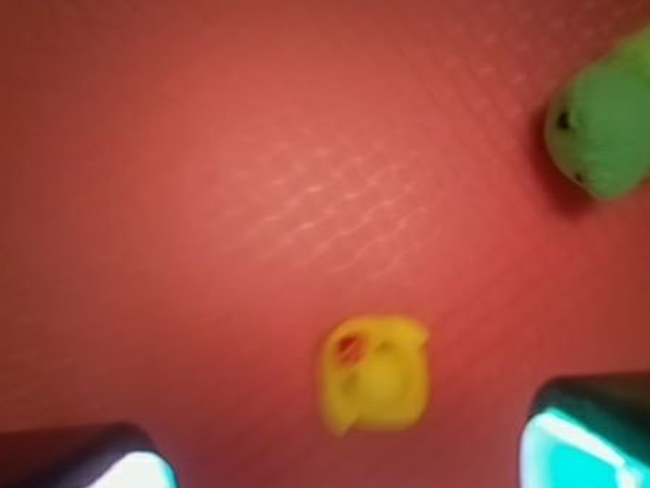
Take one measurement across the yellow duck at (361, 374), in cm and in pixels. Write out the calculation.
Real size ≈ 3.4 cm
Endpoints: (317, 376), (427, 372)
Size in pixels = sqrt((427 - 317)^2 + (376 - 372)^2) = 110 px
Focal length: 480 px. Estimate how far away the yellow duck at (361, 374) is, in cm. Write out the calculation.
Distance = focal length * real size / size in pixels = 480 * 3.4 / 110 = 14.8 cm
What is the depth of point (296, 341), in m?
0.14
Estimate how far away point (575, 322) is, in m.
0.16
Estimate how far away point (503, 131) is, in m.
0.15
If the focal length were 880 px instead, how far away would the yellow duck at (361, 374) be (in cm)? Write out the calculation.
Distance = focal length * real size / size in pixels = 880 * 3.4 / 110 = 27.2 cm
